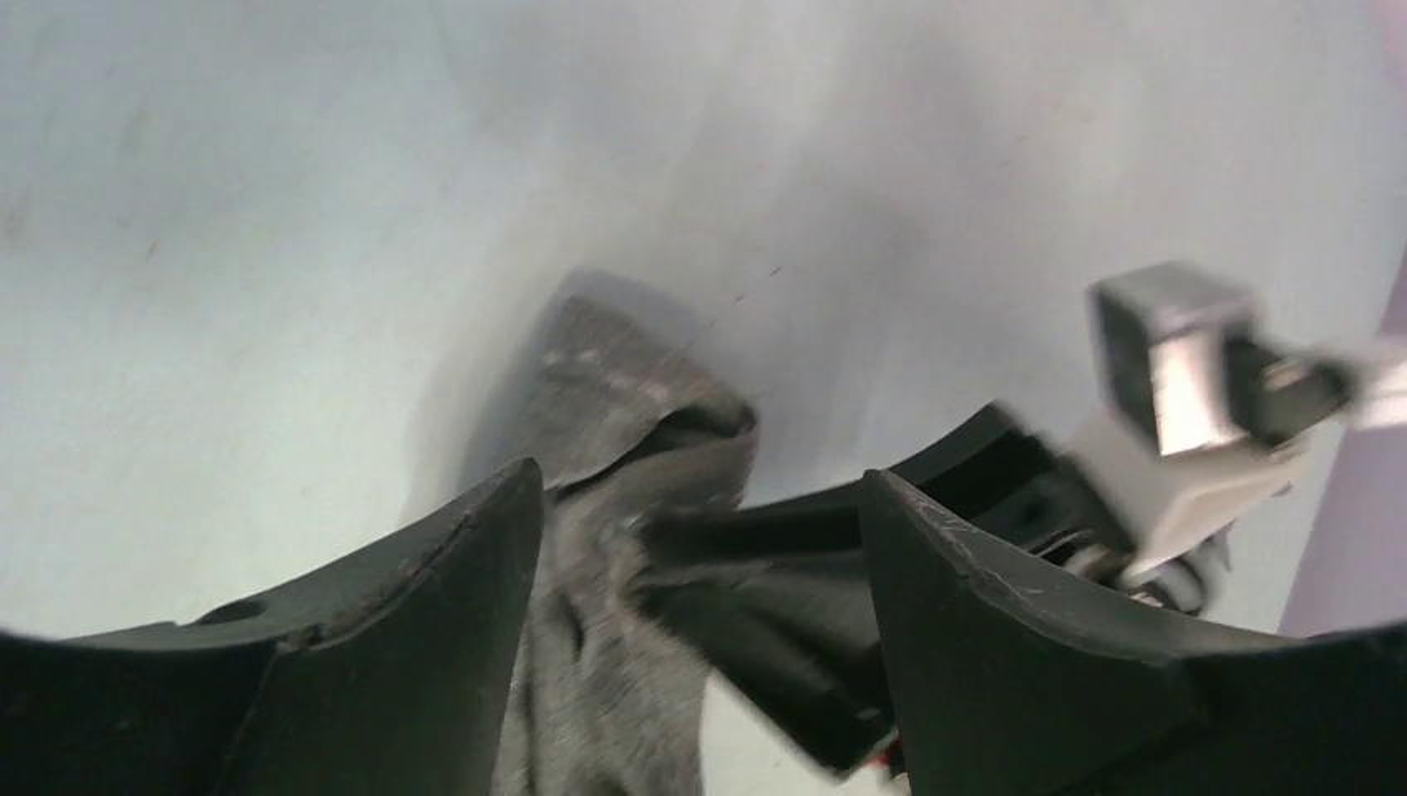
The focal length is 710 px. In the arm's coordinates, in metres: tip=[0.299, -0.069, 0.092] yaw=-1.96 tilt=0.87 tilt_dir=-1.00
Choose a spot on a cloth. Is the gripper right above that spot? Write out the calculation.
Cloth: pixel (637, 431)
Going straight down, the gripper lands at: (573, 426)
Offset right in the image ≈ 0.017 m
Offset up in the image ≈ -0.003 m
Image right, in the arm's axes = (cos(yaw), sin(yaw)) = (cos(-1.96), sin(-1.96)) = (-0.379, -0.925)
Image up, in the arm's axes = (-sin(yaw), cos(yaw)) = (0.925, -0.379)
Move = offset right × image right + offset up × image up = 0.017 × (-0.379, -0.925) + (-0.003) × (0.925, -0.379) = (-0.009, -0.015) m
Goal = tip + move = (0.299, -0.069) + (-0.009, -0.015) = (0.290, -0.084) m
Length of the move = √((-0.009)² + (-0.015)²) = 0.017 m
Lined up (within 0.02 m)? 0.017 < 0.02, so yes
